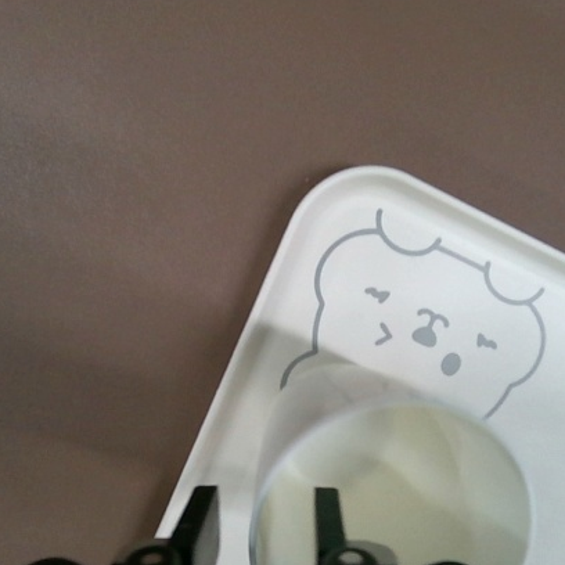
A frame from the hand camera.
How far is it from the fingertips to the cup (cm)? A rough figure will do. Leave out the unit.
7
